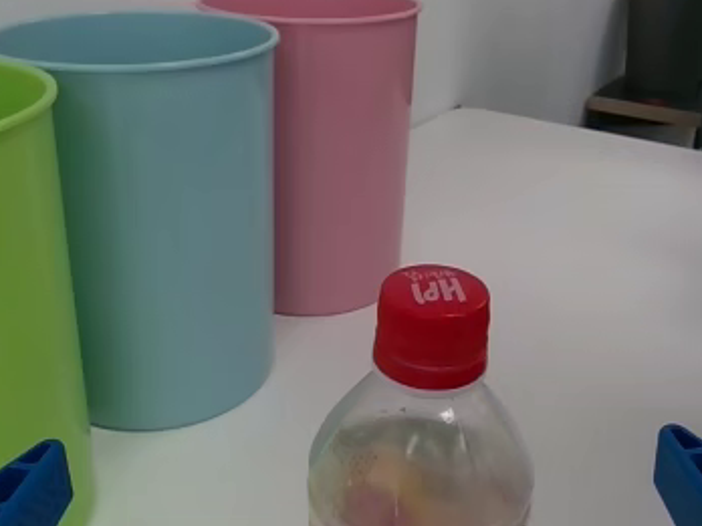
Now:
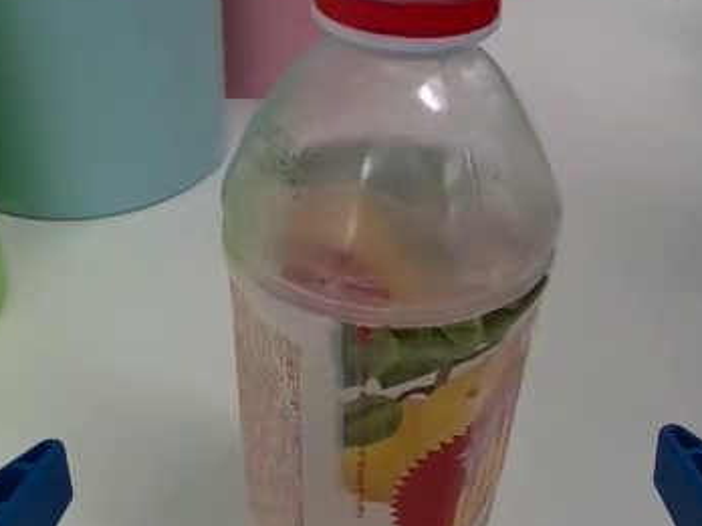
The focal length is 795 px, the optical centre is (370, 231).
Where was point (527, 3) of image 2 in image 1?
[528, 218]
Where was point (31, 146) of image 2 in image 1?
[119, 372]
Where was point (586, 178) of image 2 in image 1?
[579, 390]
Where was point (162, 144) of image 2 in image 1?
[223, 367]
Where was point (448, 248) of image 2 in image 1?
[458, 514]
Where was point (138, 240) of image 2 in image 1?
[201, 450]
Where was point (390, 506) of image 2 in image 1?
out of view
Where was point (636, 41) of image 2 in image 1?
[623, 255]
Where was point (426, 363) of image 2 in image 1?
out of view
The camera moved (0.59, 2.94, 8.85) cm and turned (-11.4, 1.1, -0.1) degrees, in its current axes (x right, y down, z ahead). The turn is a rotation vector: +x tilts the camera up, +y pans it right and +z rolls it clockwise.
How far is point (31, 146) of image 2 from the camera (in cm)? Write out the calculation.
Same point in image 1: (119, 372)
Lens distortion: small
Without the rotation = (119, 372) rotated by (11.4, -1.1, 0.1) degrees = (106, 212)
Disparity in x = 106 - 31 = 75 px
Pixels from centre = 106 - 370 = -264 px
Depth = (focal length · move right - pixels from centre · move ahead) / disparity = (795 · 0.59 - (-264) · 8.85) / 75 = (469.05 - (-2336.4)) / 75 = 2805.45 / 75 = 37.4 cm
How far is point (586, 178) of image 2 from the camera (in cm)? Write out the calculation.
Same point in image 1: (579, 390)
Lens distortion: small
Without the rotation = (579, 390) rotated by (11.4, -1.1, 0.1) degrees = (559, 230)
Disparity in y = 230 - 178 = 52 px
Pixels from centre = 230 - 231 = -1 px
Depth = (focal length · move down - pixels from centre · move ahead) / disparity = (795 · 2.94 - (-1) · 8.85) / 52 = (2337.3 - (-8.85)) / 52 = 2346.15 / 52 = 45.1 cm
